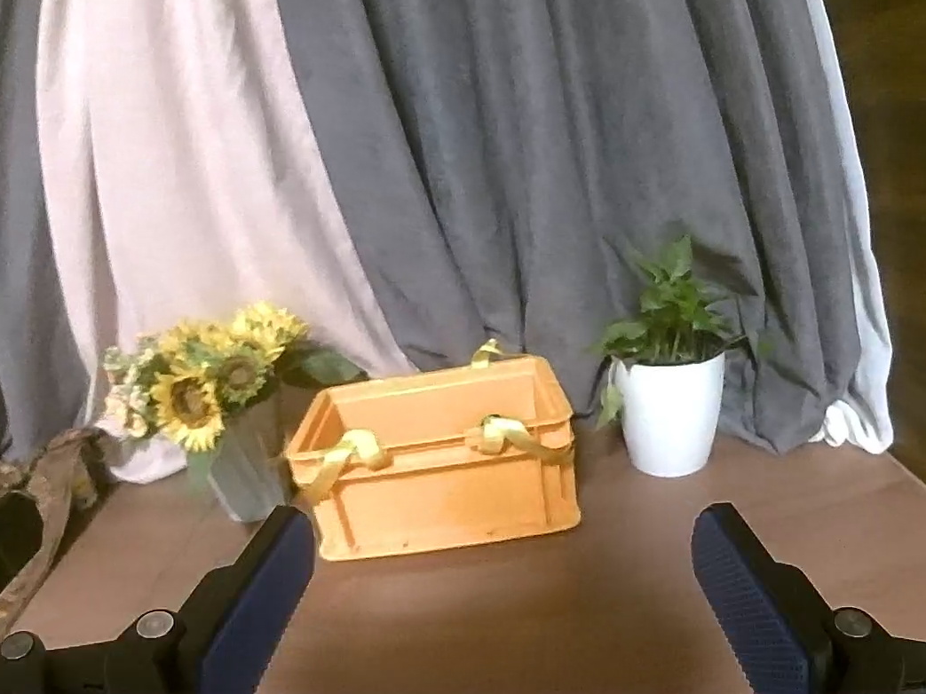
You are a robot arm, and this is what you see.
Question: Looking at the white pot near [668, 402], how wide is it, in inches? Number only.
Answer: 5

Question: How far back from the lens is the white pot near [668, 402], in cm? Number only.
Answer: 59

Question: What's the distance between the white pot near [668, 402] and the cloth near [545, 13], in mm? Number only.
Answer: 476

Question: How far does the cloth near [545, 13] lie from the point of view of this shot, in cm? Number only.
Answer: 55

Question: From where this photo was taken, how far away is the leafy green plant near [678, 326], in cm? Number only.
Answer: 60

